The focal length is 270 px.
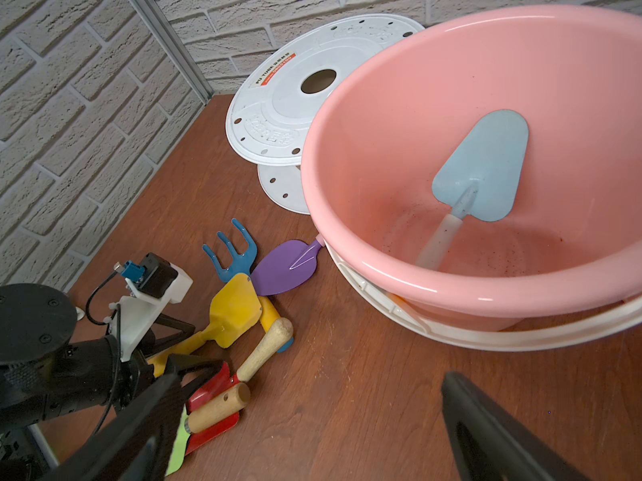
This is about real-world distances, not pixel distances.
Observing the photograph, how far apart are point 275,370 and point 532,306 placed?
271 millimetres

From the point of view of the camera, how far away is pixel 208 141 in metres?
0.598

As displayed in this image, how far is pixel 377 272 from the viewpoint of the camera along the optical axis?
0.139 metres

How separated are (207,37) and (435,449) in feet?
2.716

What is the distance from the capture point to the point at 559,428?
221 millimetres

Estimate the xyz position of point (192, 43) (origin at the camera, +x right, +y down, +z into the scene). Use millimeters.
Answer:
(-328, -469, 670)

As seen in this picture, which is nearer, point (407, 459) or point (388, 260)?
point (388, 260)

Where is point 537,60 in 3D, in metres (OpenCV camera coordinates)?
(0.152, -0.118, 0.193)

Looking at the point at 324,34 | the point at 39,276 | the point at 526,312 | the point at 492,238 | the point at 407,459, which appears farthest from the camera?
the point at 39,276

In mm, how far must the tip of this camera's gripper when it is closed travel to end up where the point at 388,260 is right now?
68

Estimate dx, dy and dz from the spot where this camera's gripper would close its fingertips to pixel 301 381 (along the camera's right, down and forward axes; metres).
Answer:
(-0.020, 0.096, 0.204)

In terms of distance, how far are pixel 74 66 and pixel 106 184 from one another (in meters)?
0.228

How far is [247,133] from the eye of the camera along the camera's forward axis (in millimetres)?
384

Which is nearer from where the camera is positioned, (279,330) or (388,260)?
(388,260)

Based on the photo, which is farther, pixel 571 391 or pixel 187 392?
pixel 187 392

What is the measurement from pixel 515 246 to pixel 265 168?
38.4cm

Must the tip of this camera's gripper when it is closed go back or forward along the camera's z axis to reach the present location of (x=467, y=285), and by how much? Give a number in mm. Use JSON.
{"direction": "forward", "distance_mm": 26}

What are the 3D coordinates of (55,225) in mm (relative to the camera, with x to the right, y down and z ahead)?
(-562, -30, 552)

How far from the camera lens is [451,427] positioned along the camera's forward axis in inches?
3.68

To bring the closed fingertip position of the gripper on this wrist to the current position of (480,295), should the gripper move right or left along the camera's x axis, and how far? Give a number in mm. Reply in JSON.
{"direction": "right", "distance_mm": 71}

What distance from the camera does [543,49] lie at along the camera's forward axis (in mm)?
188

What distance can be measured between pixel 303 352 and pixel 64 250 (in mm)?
609

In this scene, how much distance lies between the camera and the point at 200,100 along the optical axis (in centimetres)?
78.0

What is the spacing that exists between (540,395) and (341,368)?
17.2 centimetres

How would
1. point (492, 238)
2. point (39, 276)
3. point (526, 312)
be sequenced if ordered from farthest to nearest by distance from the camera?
point (39, 276) > point (492, 238) > point (526, 312)

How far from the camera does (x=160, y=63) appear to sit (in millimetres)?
673

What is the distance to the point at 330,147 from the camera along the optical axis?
0.683ft
